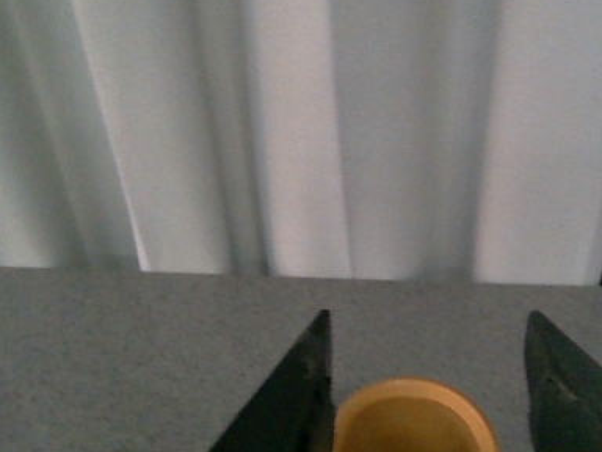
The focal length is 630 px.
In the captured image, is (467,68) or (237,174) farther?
(237,174)

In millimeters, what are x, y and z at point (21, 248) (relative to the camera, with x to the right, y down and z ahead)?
(-266, 21, 628)

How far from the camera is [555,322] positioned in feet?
1.706

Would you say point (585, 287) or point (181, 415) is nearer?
point (181, 415)

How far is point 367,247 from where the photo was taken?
22.20 inches

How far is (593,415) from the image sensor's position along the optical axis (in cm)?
7.3

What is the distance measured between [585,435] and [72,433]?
45.8 cm

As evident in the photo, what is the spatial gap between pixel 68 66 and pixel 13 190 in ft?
0.414

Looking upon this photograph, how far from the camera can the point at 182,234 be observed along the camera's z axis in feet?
1.911

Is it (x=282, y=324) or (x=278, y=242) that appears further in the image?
(x=278, y=242)

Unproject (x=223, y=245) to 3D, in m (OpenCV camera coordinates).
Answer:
(-0.072, 0.018, 0.605)

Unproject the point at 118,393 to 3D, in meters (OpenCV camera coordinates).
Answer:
(-0.137, 0.126, 0.498)

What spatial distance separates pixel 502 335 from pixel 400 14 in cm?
27.2

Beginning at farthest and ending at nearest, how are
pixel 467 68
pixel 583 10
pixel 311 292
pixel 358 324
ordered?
pixel 311 292
pixel 358 324
pixel 467 68
pixel 583 10

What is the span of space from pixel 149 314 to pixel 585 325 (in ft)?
1.237

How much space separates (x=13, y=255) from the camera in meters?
0.631

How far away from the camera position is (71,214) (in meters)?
0.652

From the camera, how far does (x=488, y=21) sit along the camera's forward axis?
443 millimetres

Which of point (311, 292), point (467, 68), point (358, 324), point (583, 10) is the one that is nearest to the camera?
point (583, 10)

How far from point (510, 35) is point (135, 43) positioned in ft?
0.896

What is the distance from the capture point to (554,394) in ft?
0.269

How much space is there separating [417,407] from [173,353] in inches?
10.51

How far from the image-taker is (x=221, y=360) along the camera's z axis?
0.517 metres
